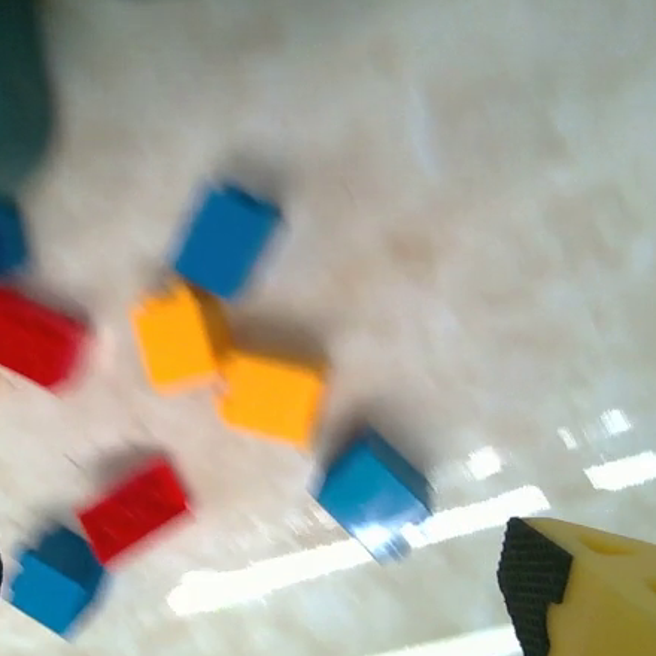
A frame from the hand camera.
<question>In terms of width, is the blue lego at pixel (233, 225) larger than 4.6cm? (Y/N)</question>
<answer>N.</answer>
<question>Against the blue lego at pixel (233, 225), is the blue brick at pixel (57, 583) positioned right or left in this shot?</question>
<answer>left</answer>
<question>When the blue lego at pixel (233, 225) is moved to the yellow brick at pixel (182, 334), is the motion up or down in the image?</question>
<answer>down</answer>
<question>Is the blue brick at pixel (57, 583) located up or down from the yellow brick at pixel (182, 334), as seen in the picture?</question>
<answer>down</answer>
